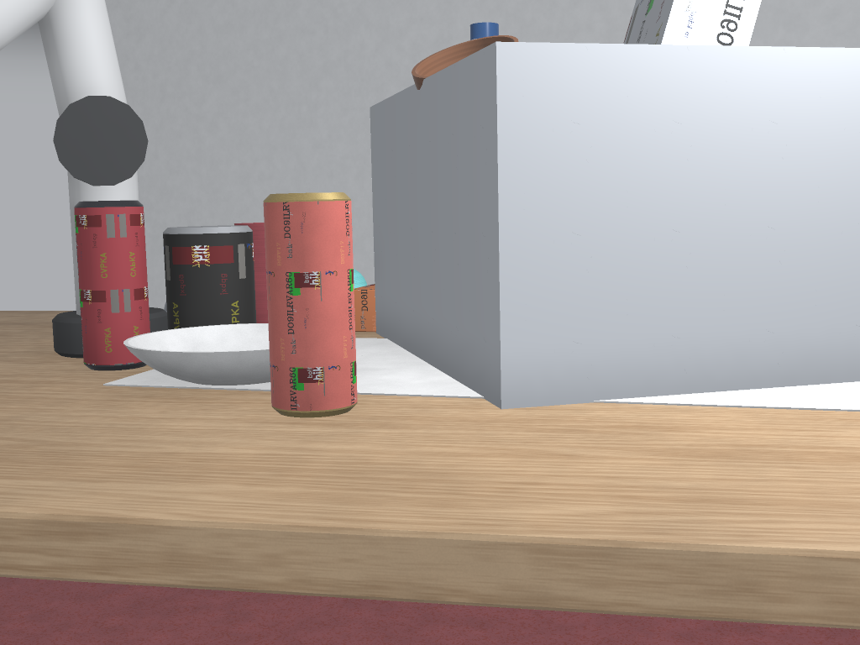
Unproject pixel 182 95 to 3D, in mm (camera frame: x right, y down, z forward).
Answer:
(-1402, -1288, 5789)

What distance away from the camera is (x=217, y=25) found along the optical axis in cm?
560.6

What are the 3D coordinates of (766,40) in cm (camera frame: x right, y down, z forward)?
(137.7, -115.4, 418.2)

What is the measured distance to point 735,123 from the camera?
64.4 cm

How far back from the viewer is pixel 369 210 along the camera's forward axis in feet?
17.198

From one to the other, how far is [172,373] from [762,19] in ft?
13.139

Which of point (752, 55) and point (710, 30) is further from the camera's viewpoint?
point (710, 30)

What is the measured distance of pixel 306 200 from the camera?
1.951 feet

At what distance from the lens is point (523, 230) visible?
61.8 centimetres

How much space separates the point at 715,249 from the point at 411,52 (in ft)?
14.955

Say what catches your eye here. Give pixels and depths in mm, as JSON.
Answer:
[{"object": "can", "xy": [209, 275], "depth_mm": 831}]

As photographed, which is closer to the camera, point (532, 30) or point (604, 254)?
point (604, 254)

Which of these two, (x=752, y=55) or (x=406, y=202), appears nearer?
(x=752, y=55)

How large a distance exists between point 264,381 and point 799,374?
14.39 inches

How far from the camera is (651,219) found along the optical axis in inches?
25.08

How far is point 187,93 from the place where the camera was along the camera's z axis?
5.769 meters

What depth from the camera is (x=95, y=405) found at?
669 millimetres

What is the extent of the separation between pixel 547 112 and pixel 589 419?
18.5 centimetres
